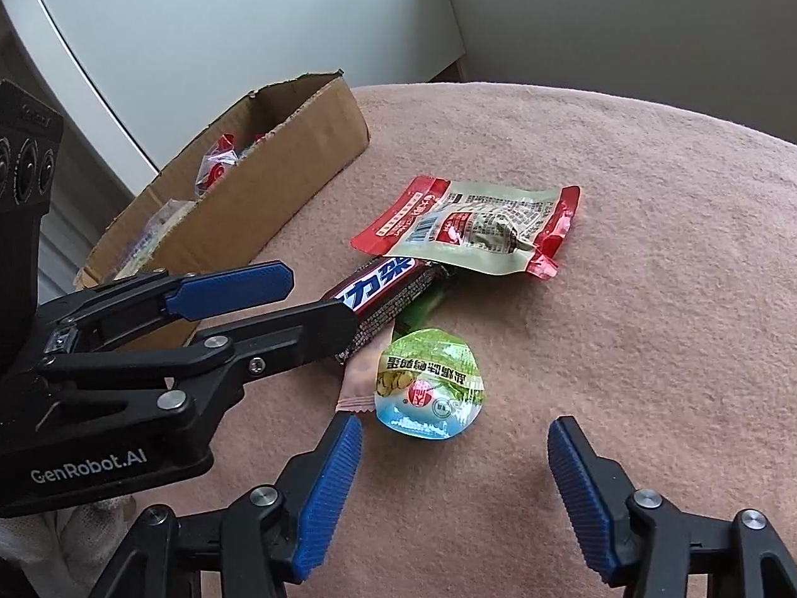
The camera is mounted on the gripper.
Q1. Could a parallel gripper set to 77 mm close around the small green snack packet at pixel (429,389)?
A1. yes

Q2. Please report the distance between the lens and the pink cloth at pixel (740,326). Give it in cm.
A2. 12.8

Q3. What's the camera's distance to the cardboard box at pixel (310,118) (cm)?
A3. 21.6

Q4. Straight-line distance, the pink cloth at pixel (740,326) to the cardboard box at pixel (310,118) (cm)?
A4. 26.6

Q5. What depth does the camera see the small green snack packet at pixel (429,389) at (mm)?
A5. 131

